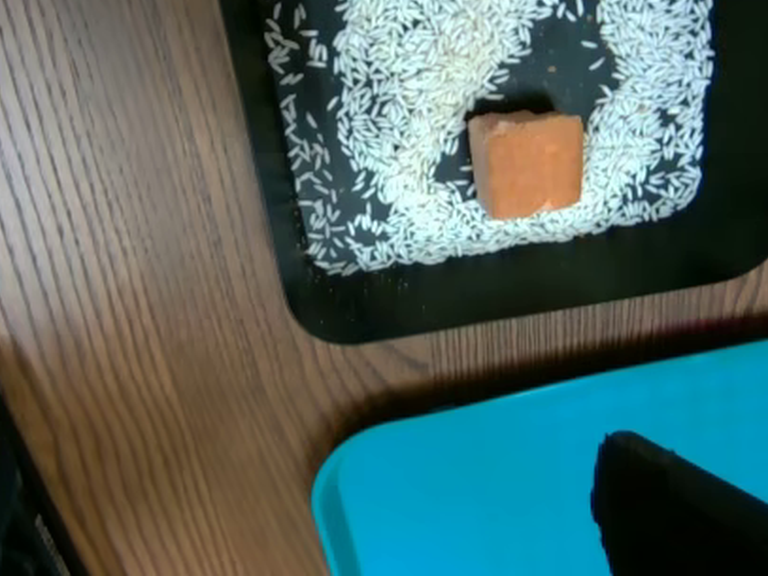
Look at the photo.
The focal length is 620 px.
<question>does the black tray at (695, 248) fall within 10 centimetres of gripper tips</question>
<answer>No</answer>
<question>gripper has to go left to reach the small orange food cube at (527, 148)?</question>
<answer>No</answer>
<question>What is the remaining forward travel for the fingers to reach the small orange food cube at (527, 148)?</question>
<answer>About 14.3 centimetres</answer>
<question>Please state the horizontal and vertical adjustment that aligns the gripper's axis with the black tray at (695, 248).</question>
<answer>16.8 centimetres to the right / 4.7 centimetres down</answer>
